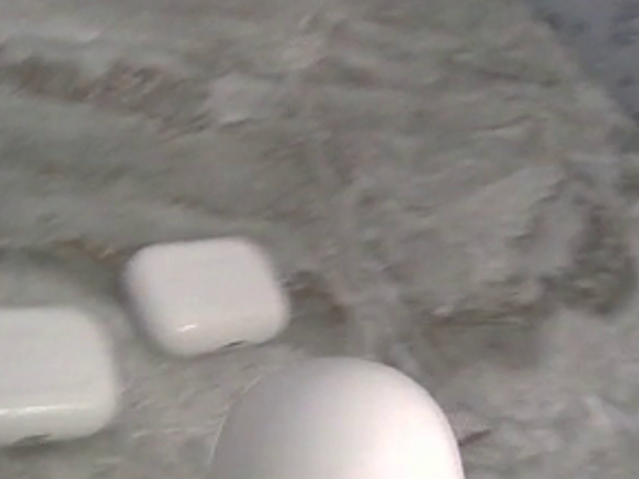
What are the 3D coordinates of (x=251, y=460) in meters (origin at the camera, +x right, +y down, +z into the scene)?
(-0.005, 0.017, 0.067)

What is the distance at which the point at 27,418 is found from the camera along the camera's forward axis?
25.1 centimetres

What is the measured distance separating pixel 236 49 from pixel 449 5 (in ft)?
0.743

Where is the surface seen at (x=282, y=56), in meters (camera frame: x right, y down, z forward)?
(-0.020, -0.098, 0.480)

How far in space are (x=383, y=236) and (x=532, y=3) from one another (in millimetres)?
440

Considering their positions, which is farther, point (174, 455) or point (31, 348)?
point (174, 455)

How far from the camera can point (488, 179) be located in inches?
19.83

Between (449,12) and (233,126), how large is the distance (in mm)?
267

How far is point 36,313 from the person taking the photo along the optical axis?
271mm

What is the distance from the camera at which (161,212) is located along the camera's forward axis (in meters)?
0.357

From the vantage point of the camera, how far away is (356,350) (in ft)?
1.179

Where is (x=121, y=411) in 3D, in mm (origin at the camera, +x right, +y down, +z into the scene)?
(-66, 58, 286)

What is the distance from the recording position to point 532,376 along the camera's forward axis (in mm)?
405

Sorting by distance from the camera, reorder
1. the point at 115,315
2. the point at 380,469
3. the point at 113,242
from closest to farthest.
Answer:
the point at 380,469
the point at 115,315
the point at 113,242

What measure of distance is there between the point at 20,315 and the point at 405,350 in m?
0.169

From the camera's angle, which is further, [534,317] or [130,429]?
[534,317]

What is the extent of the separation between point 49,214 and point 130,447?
99mm

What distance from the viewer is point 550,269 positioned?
0.474 m

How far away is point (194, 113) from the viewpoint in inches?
16.13

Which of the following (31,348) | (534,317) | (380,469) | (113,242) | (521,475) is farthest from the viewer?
(534,317)

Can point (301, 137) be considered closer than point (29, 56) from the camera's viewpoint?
No

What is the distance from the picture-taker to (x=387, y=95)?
1.665 feet

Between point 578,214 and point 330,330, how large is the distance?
23.6 centimetres
